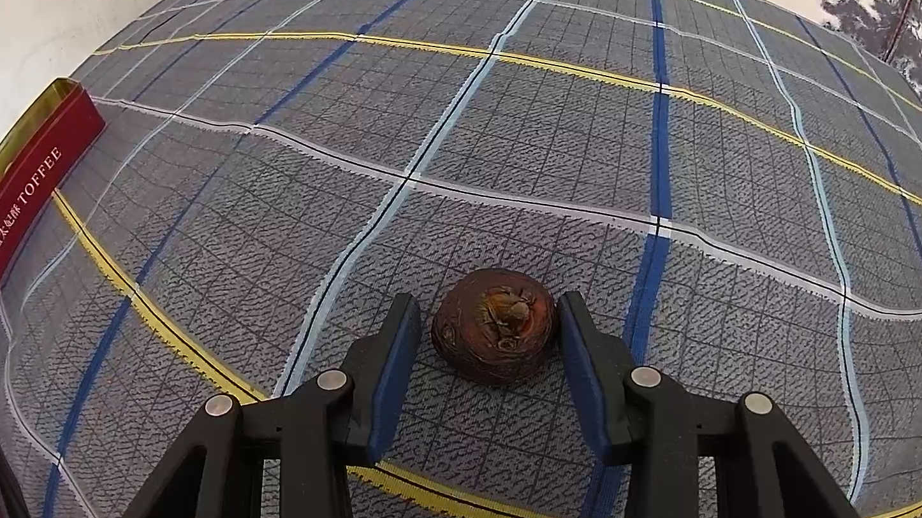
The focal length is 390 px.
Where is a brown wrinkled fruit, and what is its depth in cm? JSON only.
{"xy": [496, 335], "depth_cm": 10.5}
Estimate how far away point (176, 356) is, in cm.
11.0
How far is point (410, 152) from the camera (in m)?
0.176
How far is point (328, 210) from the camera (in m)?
0.155
